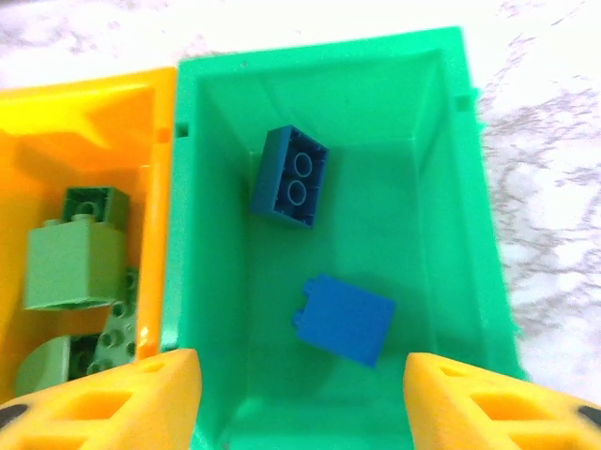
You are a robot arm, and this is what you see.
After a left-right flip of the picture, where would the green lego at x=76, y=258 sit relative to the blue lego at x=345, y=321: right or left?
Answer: right
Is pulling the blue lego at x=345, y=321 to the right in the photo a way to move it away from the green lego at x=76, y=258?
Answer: yes
